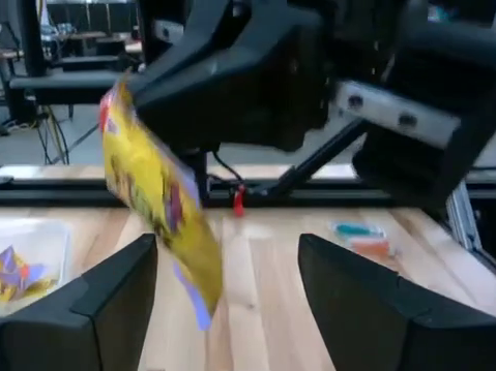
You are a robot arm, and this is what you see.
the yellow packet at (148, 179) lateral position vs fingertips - 0.024 metres to the left
